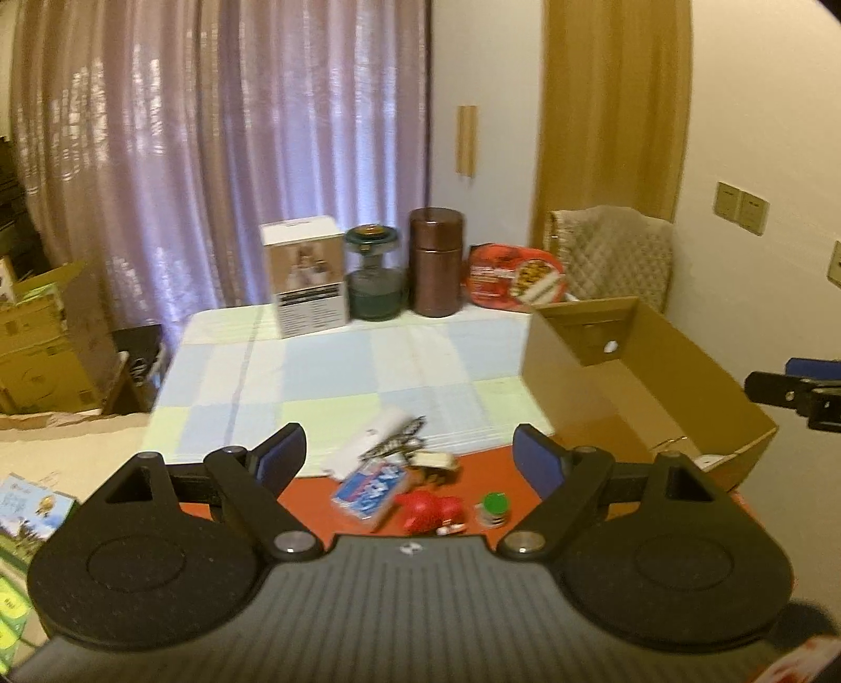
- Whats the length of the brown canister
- 8.4 in
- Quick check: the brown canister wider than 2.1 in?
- yep
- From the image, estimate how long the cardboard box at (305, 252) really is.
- 8.2 in
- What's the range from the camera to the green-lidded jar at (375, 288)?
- 28.4 in
